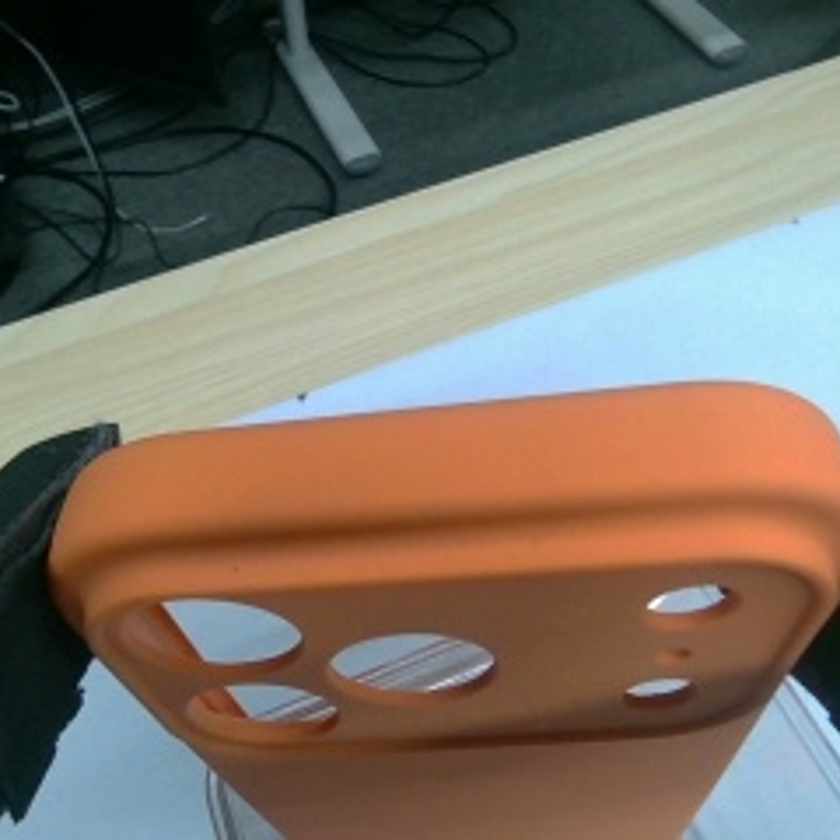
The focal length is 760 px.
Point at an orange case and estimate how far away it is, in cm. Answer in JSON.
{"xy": [498, 526], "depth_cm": 6.2}
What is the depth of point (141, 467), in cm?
7.0
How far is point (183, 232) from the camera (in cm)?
133.8
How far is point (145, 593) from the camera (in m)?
0.068
